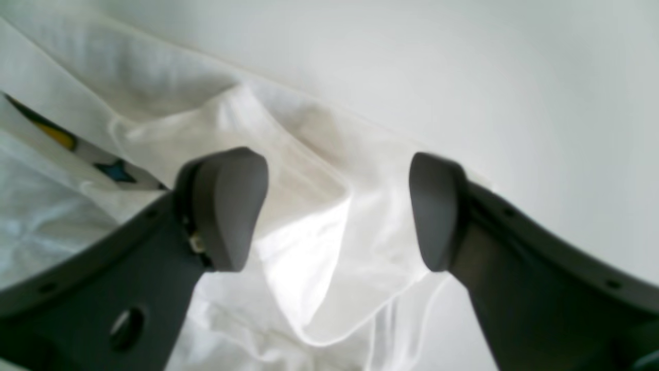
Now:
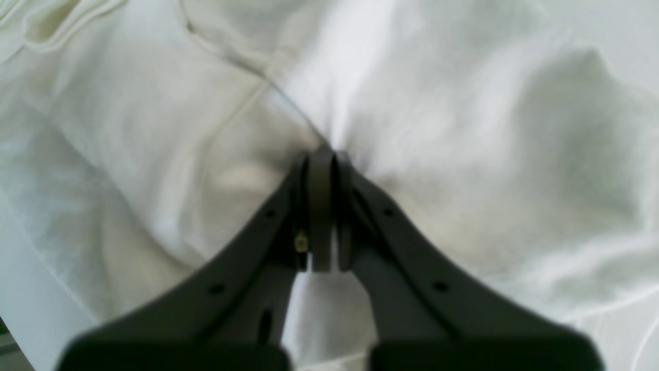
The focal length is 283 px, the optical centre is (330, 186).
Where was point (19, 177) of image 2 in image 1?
[41, 198]
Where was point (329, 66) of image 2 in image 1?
[254, 106]
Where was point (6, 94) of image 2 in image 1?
[17, 140]
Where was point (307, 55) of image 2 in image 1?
[240, 101]
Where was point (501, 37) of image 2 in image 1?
[346, 83]
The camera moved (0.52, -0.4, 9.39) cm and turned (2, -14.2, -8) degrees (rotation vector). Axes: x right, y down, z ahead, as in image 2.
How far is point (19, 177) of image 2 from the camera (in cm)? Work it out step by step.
Same point in image 1: (41, 198)
Lens distortion: small
Corrected for the turn = (41, 198) rotated by (-2, 14.2, 8) degrees = (157, 176)
Disparity in x = 157 - 19 = 138 px
Pixels from centre = 157 - 330 = -173 px
Depth = (focal length * move right - pixels from centre * move ahead) / disparity = (283 * 0.52 - (-173) * 9.39) / 138 = (147.16 - (-1624.47)) / 138 = 1771.63 / 138 = 12.8 cm
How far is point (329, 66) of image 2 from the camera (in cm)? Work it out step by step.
Same point in image 1: (254, 106)
Lens distortion: small
Corrected for the turn = (254, 106) rotated by (-2, 14.2, 8) degrees = (337, 114)
Disparity in y = 114 - 66 = 48 px
Pixels from centre = 114 - 186 = -72 px
Depth = (focal length * move down - pixels from centre * move ahead) / disparity = (283 * (-0.4) - (-72) * 9.39) / 48 = (-113.2 - (-676.08)) / 48 = 562.88 / 48 = 11.7 cm
